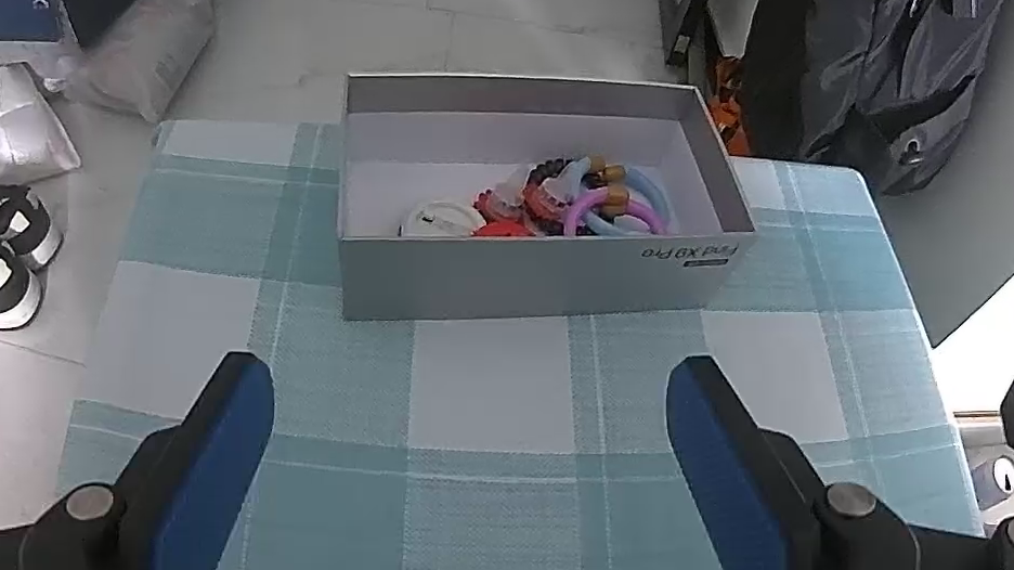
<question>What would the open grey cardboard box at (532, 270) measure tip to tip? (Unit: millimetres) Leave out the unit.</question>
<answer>199</answer>
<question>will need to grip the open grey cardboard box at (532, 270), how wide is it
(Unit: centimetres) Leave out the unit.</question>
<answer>11.6</answer>
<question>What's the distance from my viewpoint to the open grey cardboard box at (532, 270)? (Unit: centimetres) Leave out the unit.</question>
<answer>27.4</answer>
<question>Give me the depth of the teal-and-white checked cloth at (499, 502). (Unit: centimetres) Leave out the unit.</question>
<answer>24.9</answer>
